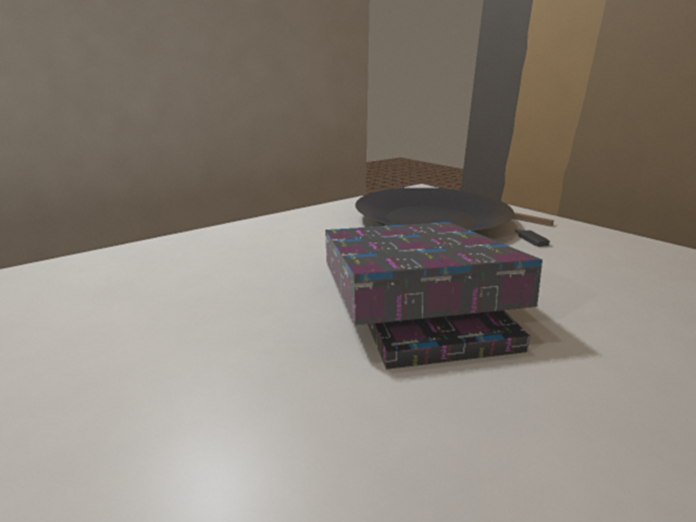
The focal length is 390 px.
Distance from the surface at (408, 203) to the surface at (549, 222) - 210 mm
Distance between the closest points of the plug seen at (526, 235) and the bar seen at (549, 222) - 53 mm
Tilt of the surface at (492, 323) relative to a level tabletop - 0°
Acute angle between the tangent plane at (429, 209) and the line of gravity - 88°
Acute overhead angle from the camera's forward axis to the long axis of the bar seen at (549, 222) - 48°
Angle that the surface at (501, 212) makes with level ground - 26°
